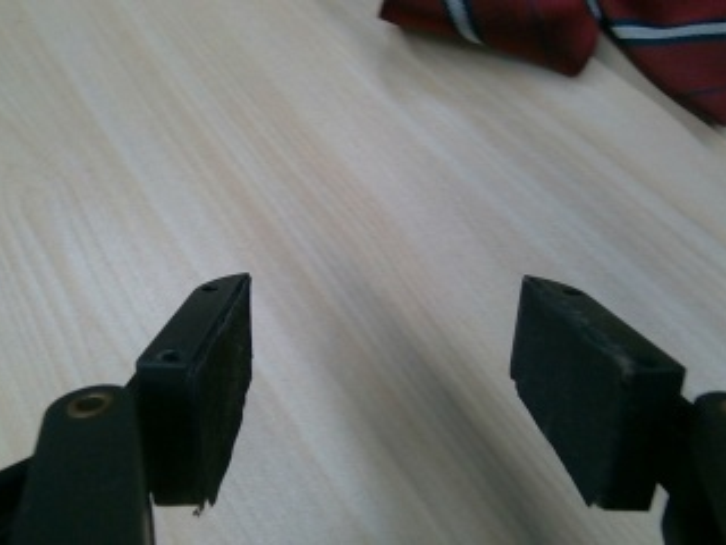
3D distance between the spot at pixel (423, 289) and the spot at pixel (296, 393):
4.7 centimeters
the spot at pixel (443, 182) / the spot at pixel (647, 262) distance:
5.9 centimeters
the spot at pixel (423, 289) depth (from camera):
14.2 centimeters
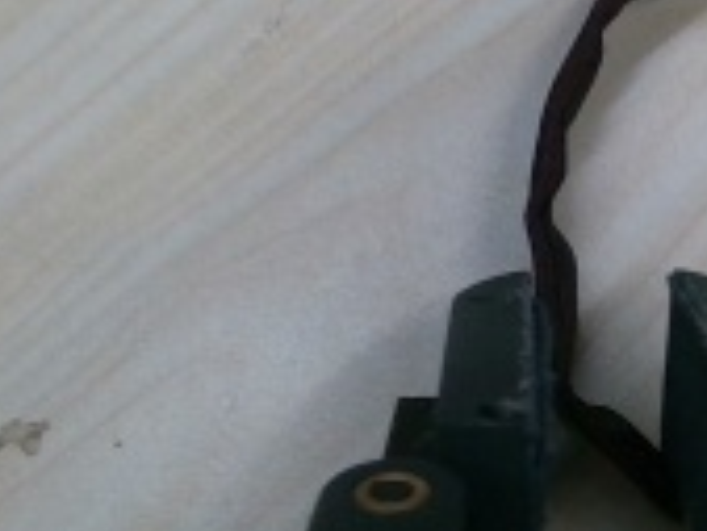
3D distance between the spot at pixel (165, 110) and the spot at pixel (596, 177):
6.3 centimeters
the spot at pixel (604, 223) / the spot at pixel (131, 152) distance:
6.9 centimeters
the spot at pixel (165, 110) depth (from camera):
13.9 centimeters
